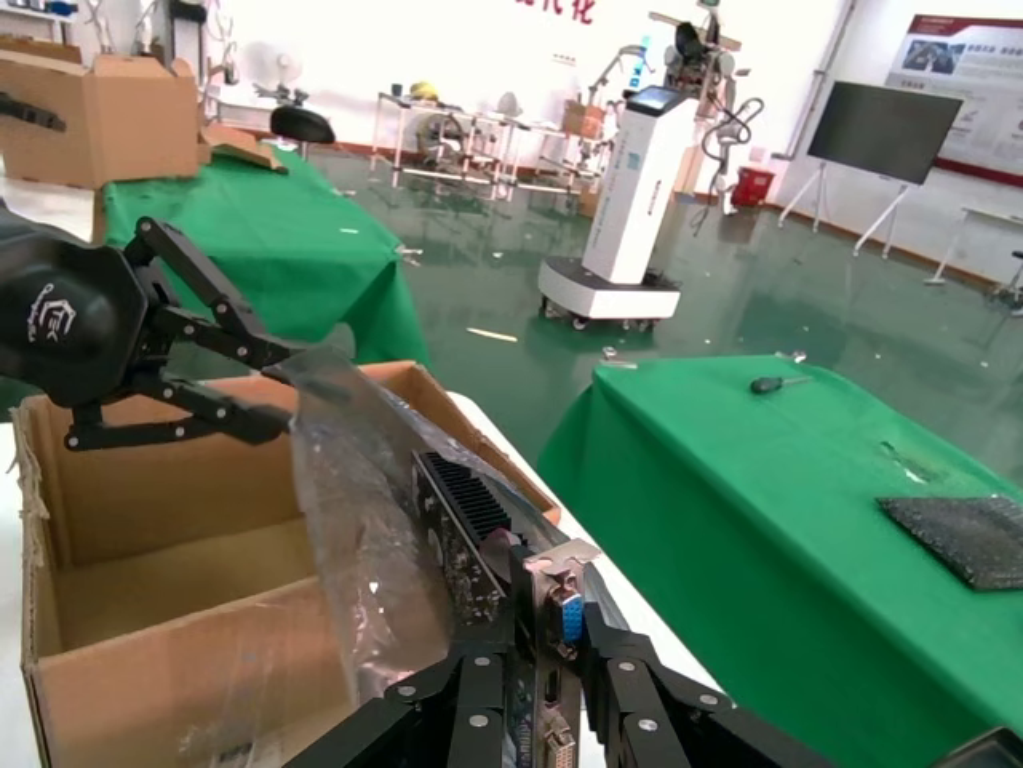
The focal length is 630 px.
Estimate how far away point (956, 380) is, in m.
3.830
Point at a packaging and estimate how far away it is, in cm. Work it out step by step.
Position in the image: (125, 111)
Edges: (99, 56), (99, 186)
Apparent size = 186 - 56 = 130 px
Real size ~ 28.2 cm
Distance from the camera = focal length * real size / apparent size = 630 * 28.2 / 130 = 136.7 cm
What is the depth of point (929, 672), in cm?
64.9
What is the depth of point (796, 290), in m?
4.872
